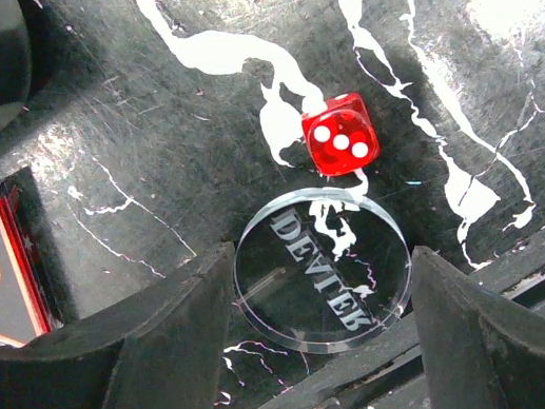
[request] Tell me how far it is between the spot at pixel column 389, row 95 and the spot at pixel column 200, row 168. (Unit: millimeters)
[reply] Approx. 61 mm.
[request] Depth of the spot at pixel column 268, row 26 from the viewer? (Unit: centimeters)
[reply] Approx. 12.5 cm.
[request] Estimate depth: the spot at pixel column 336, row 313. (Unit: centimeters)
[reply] Approx. 15.6 cm.
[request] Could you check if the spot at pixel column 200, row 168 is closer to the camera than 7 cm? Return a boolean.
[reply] False
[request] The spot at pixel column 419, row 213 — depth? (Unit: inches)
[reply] Approx. 5.5 in.
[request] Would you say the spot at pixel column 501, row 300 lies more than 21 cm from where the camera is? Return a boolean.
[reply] False
